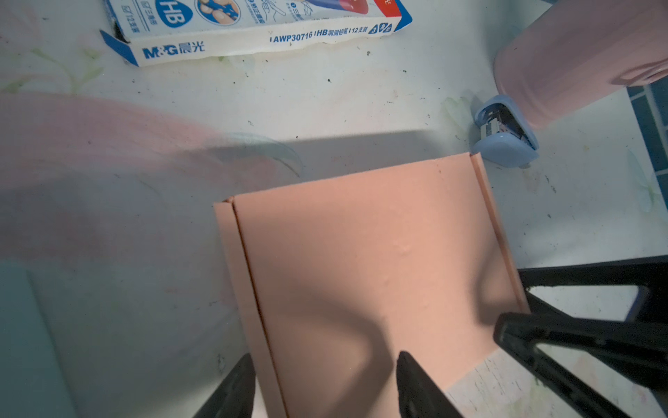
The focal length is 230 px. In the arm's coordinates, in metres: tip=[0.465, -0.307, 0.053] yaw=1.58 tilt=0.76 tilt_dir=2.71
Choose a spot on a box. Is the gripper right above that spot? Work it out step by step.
Box: at (360, 253)
Where the gripper would land: (322, 364)
Offset right in the picture ≈ 0.015 m
Offset up in the picture ≈ 0.042 m
Picture right, in the arm's axes = (cos(yaw), sin(yaw)) = (cos(1.58), sin(1.58)) = (-0.009, 1.000)
Picture up, in the arm's axes = (-sin(yaw), cos(yaw)) = (-1.000, -0.009)
Move = offset right · picture right + offset up · picture up = 0.015 · (-0.009, 1.000) + 0.042 · (-1.000, -0.009) = (-0.042, 0.015) m
Target = tip + move = (0.465, -0.307) + (-0.042, 0.015) = (0.423, -0.292) m
Distance to move = √((-0.042)² + 0.015²) = 0.045 m
Lined up (within 0.02 m)? 0.045 ≥ 0.02, so no
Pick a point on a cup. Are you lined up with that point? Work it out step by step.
Cup: at (578, 54)
Where the gripper would land: (322, 364)
Offset right in the picture ≈ 0.209 m
Offset up in the picture ≈ 0.196 m
Picture right, in the arm's axes = (cos(yaw), sin(yaw)) = (cos(1.58), sin(1.58)) = (-0.009, 1.000)
Picture up, in the arm's axes = (-sin(yaw), cos(yaw)) = (-1.000, -0.009)
Move = offset right · picture right + offset up · picture up = 0.209 · (-0.009, 1.000) + 0.196 · (-1.000, -0.009) = (-0.198, 0.207) m
Target = tip + move = (0.465, -0.307) + (-0.198, 0.207) = (0.267, -0.100) m
Distance to move = √((-0.198)² + 0.207²) = 0.286 m
Lined up (within 0.02 m)? 0.286 ≥ 0.02, so no
